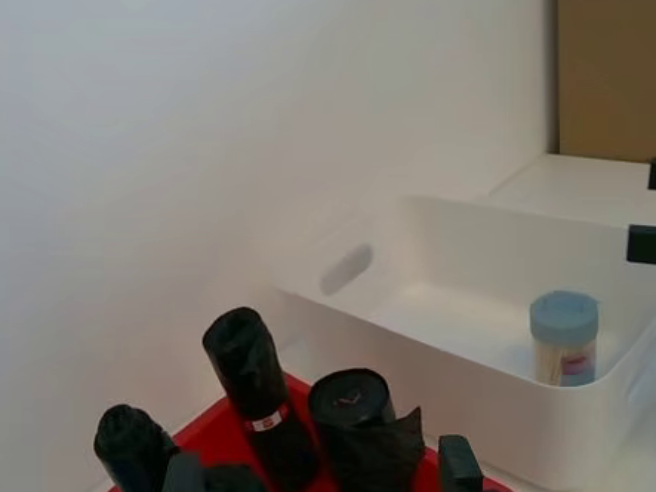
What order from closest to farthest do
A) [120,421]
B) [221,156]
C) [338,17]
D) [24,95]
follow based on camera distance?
[120,421] < [24,95] < [221,156] < [338,17]

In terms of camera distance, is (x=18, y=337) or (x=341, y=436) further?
(x=18, y=337)

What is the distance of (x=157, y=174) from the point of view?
49.4cm

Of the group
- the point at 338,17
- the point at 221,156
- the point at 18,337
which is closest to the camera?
the point at 18,337

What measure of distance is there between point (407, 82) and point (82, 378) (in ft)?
1.552

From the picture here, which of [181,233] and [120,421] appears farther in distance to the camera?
[181,233]

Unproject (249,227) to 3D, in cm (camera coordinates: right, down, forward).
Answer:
(-7.7, -1.8, 57.3)

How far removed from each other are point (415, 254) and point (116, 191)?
32.9cm

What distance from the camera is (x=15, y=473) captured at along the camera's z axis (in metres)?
0.457

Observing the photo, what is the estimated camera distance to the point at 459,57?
742 millimetres

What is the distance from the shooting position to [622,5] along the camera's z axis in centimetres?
77.7

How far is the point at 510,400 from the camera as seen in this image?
0.380 meters

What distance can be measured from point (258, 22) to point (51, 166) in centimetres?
22.7

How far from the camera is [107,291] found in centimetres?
48.2

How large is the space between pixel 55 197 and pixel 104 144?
0.057 m

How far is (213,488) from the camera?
271 mm

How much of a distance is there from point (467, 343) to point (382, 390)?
0.935ft

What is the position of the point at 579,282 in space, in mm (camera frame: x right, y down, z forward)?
(224, 33, 531)

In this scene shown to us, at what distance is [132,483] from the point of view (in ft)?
1.089

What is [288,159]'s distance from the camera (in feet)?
1.934

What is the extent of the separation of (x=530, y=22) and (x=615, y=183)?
0.817 feet

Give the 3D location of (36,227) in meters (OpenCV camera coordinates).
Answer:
(-0.222, -0.014, 0.433)

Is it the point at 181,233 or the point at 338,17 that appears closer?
the point at 181,233
